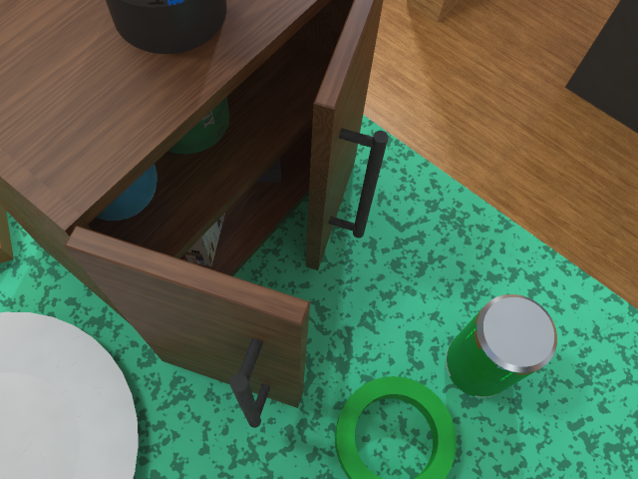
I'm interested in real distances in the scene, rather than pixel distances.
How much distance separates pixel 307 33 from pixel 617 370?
446 millimetres

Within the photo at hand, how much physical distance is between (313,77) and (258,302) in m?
0.30

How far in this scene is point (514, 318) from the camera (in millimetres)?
499

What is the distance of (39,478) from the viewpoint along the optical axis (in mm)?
544

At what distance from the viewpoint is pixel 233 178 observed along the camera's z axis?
51.3 centimetres

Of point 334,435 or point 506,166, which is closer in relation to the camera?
point 334,435

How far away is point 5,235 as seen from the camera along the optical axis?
628 millimetres

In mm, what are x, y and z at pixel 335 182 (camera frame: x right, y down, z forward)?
(14, -50, 533)

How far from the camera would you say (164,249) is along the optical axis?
484 mm

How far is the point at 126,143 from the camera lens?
0.37m

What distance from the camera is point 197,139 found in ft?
1.64

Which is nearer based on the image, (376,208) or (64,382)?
(64,382)

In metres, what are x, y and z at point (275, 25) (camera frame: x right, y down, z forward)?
(-0.029, -0.143, 0.408)

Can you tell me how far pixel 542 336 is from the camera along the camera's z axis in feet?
1.62

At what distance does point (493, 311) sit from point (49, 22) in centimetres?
39.2

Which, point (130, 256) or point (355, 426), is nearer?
point (130, 256)

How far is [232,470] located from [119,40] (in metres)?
0.38

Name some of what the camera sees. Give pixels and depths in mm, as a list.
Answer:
- can (501,345): 489 mm
